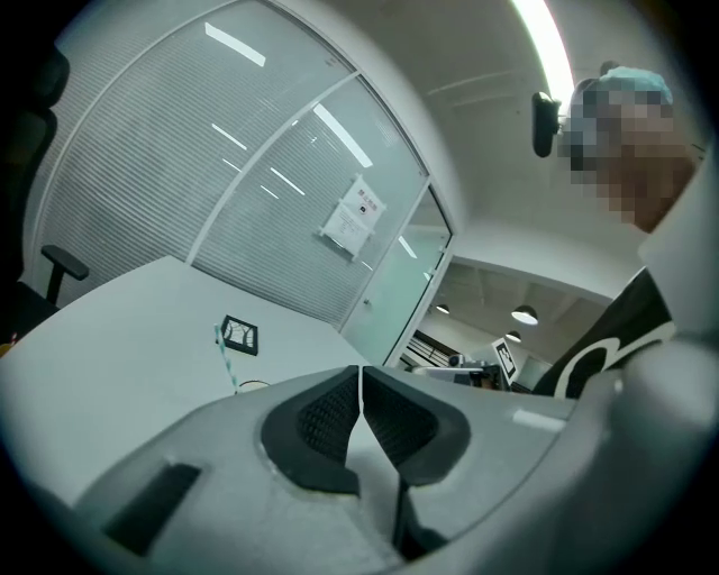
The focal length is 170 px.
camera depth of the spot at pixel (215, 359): 0.29 meters
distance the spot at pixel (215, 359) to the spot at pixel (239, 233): 0.69 meters
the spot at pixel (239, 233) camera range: 0.74 meters
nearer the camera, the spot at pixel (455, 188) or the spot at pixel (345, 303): The spot at pixel (345, 303)
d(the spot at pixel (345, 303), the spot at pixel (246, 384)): 1.01 meters
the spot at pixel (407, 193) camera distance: 1.32 meters
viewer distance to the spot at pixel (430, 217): 1.72 meters
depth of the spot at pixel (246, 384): 0.29 meters
